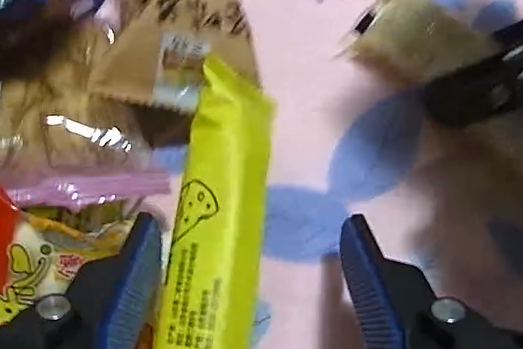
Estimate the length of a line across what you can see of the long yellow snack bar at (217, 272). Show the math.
True size ≈ 2.5 cm
Edge pixels: (168, 263), (257, 280)
Size in the image = √((257 − 168)² + (280 − 263)²) = 91 px
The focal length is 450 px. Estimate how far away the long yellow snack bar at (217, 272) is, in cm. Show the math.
Distance = focal length × true size / size in the image = 450 × 2.5 / 91 = 12.4 cm
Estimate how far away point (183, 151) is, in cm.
16.3
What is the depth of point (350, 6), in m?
0.192
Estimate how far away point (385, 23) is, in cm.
16.7
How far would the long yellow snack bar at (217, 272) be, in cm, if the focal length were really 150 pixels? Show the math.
Distance = focal length × true size / size in the image = 150 × 2.5 / 91 = 4.1 cm
